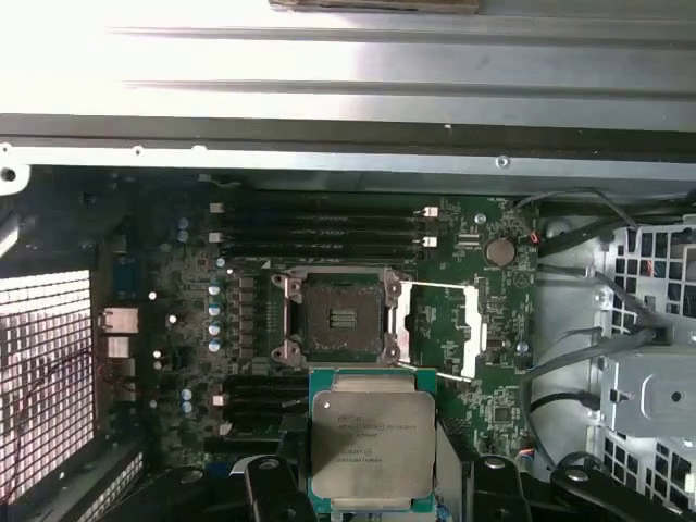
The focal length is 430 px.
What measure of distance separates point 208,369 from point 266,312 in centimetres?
6.1

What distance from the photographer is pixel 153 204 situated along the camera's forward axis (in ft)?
1.018

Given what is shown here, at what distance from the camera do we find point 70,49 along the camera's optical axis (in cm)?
32.0

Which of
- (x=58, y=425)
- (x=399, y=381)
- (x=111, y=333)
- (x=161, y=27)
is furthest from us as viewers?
(x=161, y=27)

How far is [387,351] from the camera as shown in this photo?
1.025ft

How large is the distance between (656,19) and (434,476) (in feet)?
1.256

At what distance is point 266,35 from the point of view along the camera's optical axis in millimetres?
325

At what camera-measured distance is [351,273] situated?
1.031ft

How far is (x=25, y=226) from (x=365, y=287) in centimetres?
20.3

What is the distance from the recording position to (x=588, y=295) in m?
0.336

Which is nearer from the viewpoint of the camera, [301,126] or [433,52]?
[301,126]

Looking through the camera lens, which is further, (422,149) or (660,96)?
(660,96)

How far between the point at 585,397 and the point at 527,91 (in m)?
0.241

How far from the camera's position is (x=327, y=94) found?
1.083 ft

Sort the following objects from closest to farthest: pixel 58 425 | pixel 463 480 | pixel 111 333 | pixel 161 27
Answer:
pixel 463 480 < pixel 58 425 < pixel 111 333 < pixel 161 27

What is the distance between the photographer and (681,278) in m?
0.263

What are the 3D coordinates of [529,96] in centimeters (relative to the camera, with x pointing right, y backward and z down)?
(14.1, -33.3, -13.3)

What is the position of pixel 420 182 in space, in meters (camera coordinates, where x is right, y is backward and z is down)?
(0.047, -0.280, -0.055)

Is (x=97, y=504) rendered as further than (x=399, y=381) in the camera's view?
Yes

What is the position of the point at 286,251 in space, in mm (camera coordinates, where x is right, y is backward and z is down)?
(-45, -313, -11)

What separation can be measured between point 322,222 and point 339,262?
0.032 metres

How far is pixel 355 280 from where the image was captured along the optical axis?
314 millimetres

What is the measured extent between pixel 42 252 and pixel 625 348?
0.321 m
